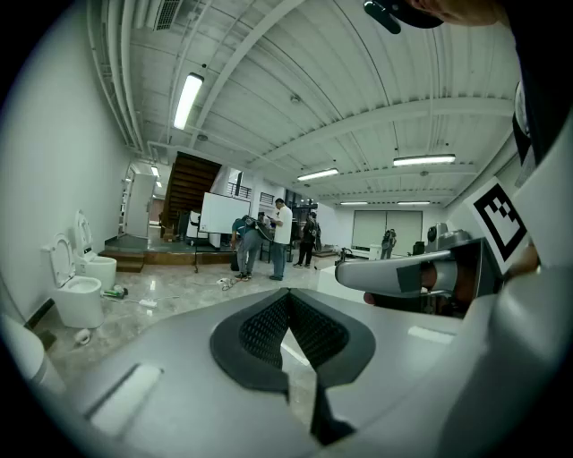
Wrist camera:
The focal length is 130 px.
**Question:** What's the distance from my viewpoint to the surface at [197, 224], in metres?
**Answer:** Roughly 3.371 m from the viewpoint.

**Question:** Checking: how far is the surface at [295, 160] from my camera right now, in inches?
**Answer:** The depth is 125.5 in.

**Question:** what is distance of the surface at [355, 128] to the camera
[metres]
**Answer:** 1.589 m from the camera.

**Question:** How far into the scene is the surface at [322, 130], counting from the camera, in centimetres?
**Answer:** 191.6 cm or so.

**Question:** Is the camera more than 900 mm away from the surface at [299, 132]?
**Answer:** yep

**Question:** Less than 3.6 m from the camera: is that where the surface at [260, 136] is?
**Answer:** yep

